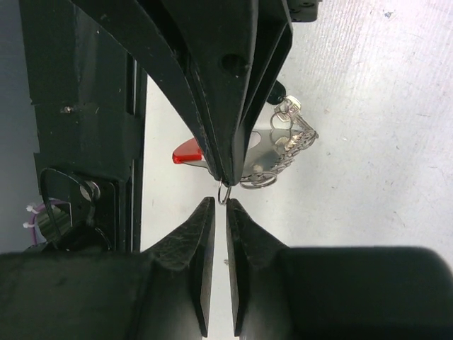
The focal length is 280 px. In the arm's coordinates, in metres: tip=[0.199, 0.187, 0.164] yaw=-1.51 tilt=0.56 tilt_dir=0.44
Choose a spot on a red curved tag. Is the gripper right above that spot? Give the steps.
Red curved tag: pixel (187, 151)
Going straight down, the gripper lands at: (256, 137)
Gap right in the image ≈ -0.033 m
Gap up in the image ≈ 0.014 m (measured in the arm's xy plane; from this camera angle, the point appears below the landing spot)
Image right, in the arm's axes = (cos(yaw), sin(yaw)) = (cos(-1.51), sin(-1.51)) = (0.061, -0.998)
Image up, in the arm's axes = (-sin(yaw), cos(yaw)) = (0.998, 0.061)
Move = gap right * image right + gap up * image up = -0.033 * (0.061, -0.998) + 0.014 * (0.998, 0.061) = (0.012, 0.034) m
Goal = tip + move = (0.199, 0.187) + (0.012, 0.034) = (0.211, 0.221) m
Distance to move = sqrt(0.012^2 + 0.034^2) = 0.036 m
Lined up (within 0.02 m)? 0.036 >= 0.02, so no
